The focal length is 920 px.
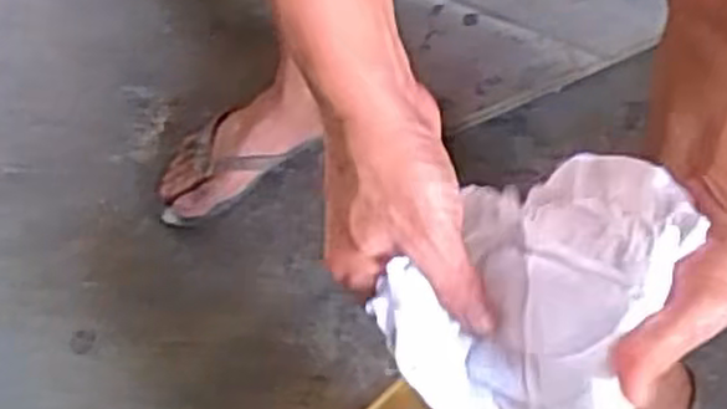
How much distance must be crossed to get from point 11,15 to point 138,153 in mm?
357

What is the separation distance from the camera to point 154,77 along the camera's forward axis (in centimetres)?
122.0

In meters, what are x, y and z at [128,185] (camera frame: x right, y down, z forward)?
(-0.275, -0.021, 1.092)

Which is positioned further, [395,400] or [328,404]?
[328,404]

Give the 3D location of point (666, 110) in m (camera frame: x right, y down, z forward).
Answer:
(0.215, -0.067, 0.646)

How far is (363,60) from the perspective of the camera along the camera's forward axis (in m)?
0.41

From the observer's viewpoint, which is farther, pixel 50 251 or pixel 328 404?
pixel 50 251

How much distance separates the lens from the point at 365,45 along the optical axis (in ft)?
1.35

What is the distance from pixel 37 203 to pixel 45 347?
0.21 m

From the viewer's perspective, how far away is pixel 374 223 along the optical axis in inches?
16.68

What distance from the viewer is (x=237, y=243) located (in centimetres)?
102.4

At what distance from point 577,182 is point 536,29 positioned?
28.65 inches

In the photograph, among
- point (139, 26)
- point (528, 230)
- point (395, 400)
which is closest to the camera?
point (528, 230)

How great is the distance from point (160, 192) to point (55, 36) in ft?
1.20

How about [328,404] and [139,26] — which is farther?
[139,26]

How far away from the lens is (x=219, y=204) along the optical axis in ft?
3.42

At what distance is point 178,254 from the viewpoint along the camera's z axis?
102.2cm

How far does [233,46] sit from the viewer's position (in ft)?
4.00

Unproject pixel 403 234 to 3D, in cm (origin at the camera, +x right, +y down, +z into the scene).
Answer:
(1.8, 1.4, 42.3)

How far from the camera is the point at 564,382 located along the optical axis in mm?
420

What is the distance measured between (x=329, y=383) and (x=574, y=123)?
453 millimetres

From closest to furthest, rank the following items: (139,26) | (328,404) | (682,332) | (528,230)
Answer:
(682,332), (528,230), (328,404), (139,26)

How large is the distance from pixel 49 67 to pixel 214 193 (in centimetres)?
37.4
